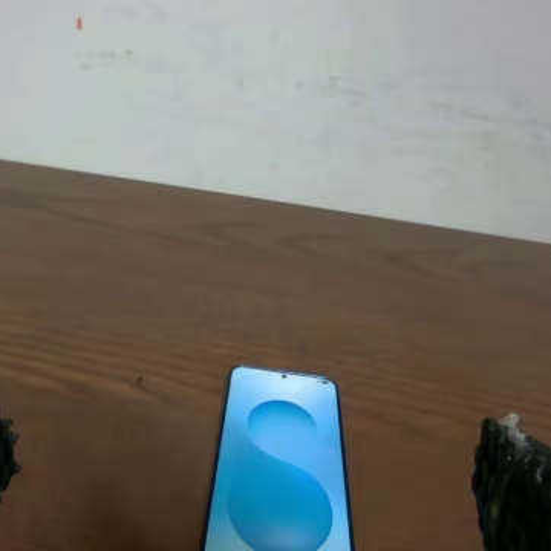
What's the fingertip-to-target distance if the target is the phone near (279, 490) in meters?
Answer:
0.190 m
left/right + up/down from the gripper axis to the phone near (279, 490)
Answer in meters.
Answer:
right 0.018 m, down 0.148 m
